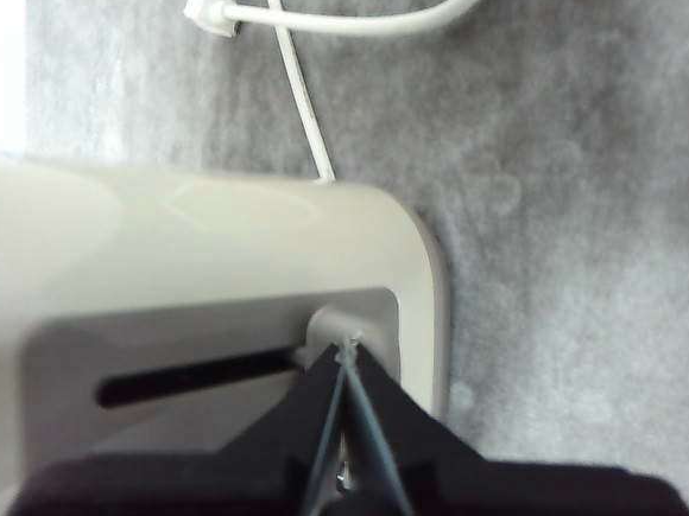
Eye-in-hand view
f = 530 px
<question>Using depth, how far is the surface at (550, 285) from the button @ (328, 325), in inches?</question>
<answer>3.3 inches</answer>
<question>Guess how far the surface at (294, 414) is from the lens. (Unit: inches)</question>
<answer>3.6 inches</answer>
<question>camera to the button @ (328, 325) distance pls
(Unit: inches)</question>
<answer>6.2 inches</answer>
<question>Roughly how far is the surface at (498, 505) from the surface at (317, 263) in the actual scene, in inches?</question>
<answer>4.4 inches</answer>
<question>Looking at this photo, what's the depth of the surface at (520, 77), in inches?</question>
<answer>7.6 inches</answer>
